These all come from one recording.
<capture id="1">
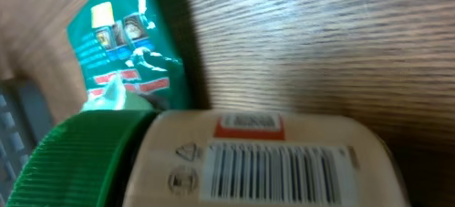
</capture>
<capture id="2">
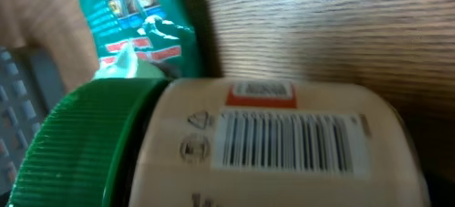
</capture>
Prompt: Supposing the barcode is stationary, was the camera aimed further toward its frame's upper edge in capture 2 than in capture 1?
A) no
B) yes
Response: A) no

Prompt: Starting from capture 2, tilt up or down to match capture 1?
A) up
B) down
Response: A) up

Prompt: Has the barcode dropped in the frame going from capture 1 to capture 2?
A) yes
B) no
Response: B) no

